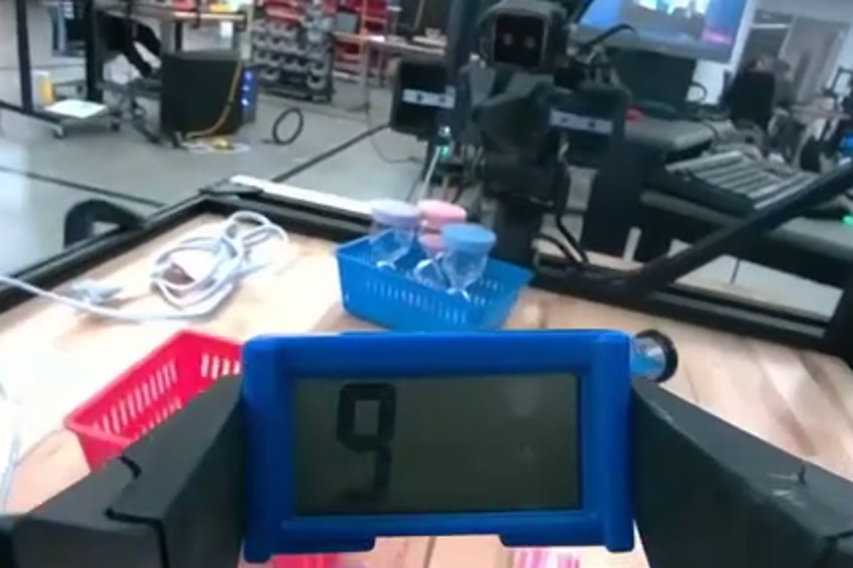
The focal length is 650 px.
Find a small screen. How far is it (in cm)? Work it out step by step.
Location: (435, 443)
Endpoints: (438, 334), (441, 535)
Size in the image = sqrt((441 - 438)**2 + (535 - 334)**2) = 201 px
Real size ~ 2.9 cm
Depth = focal length * real size / size in the image = 650 * 2.9 / 201 = 9.4 cm
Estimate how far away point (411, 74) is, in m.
0.534
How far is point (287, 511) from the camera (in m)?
0.091
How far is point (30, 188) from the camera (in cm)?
312.0
